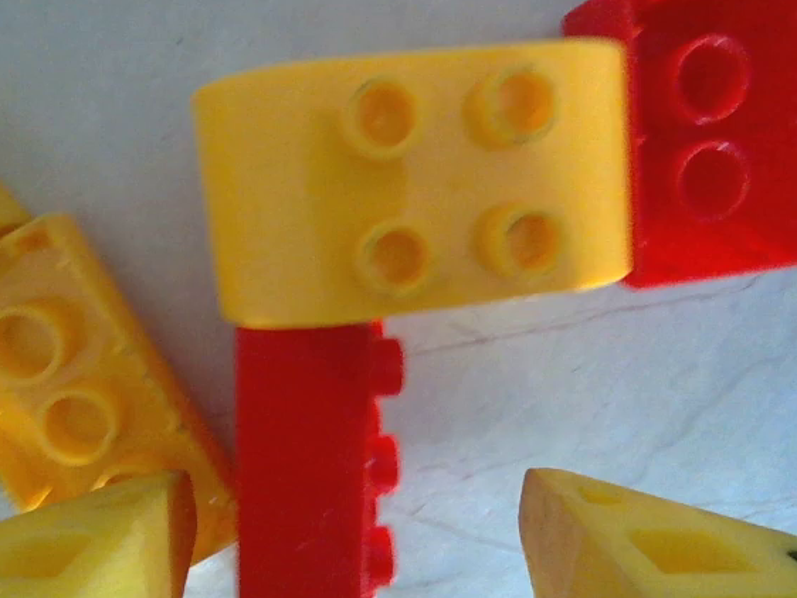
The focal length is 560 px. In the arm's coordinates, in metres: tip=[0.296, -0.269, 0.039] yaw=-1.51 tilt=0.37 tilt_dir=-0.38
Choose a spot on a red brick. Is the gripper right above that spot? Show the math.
Red brick: pixel (311, 430)
Spot straight below the gripper: (356, 500)
Offset right in the picture: about -0.009 m
Offset up in the picture: about 0.018 m
Picture right, in the arm's axes = (cos(yaw), sin(yaw)) = (cos(-1.51), sin(-1.51)) = (0.061, -0.998)
Picture up, in the arm's axes = (-sin(yaw), cos(yaw)) = (0.998, 0.061)
Move = offset right * picture right + offset up * picture up = -0.009 * (0.061, -0.998) + 0.018 * (0.998, 0.061) = (0.017, 0.010) m
New position = tip + move = (0.296, -0.269) + (0.017, 0.010) = (0.313, -0.259) m
Length of the move = sqrt(0.017^2 + 0.010^2) = 0.01972 m
Lined up (within 0.02 m)? 0.01972 < 0.02, so yes
